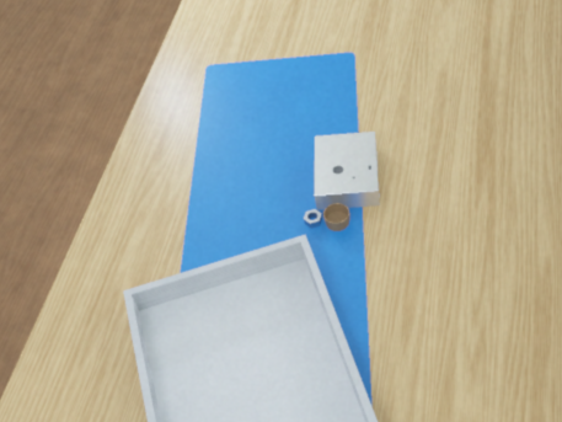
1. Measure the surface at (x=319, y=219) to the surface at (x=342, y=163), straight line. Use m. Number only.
0.082
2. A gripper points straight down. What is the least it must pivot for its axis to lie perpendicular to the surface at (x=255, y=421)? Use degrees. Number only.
0
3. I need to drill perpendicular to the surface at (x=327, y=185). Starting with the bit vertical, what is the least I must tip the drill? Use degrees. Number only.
0
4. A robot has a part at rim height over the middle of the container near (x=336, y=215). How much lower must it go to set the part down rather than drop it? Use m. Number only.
0.013
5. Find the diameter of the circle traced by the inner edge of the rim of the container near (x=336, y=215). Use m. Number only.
0.029
